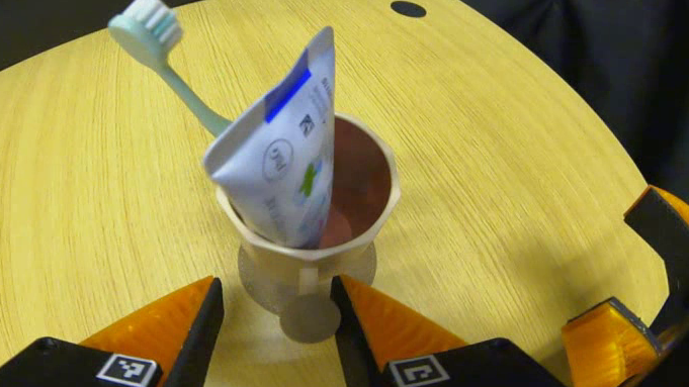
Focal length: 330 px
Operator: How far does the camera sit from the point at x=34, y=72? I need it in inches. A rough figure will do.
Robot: 10 inches
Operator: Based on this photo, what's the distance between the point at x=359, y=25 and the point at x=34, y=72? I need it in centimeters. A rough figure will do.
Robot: 46 centimeters
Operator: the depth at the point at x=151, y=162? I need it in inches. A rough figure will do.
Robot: 9 inches
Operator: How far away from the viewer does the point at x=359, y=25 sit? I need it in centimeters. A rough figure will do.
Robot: 38 centimeters
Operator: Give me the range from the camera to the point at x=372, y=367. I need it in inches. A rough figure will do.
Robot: 3 inches
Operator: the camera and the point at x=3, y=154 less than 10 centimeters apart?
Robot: No
